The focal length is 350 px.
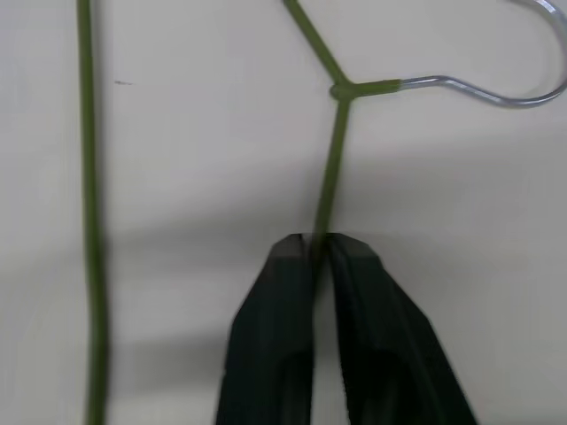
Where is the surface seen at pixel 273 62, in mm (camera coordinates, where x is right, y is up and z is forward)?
(-2, 44, 102)

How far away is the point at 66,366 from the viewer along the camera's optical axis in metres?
0.10

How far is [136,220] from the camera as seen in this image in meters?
0.10

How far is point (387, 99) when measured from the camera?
0.336 feet

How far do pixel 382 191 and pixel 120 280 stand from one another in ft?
0.25

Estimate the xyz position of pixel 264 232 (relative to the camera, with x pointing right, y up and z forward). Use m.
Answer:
(-0.005, -0.006, 0.099)

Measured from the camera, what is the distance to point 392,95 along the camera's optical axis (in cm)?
10.3

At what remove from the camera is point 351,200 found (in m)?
0.10

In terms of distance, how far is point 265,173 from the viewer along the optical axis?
0.10 meters

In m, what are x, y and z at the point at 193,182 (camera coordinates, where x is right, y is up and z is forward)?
(-0.025, 0.008, 0.099)

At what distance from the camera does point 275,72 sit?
10.2cm

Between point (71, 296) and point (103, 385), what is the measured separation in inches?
1.02

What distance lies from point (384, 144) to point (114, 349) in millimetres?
94

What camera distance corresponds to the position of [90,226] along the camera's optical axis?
3.82 inches

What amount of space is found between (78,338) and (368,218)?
8.8 cm

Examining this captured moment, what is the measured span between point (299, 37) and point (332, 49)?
0.036ft

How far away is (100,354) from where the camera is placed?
0.09 meters

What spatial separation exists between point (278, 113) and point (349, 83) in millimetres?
22
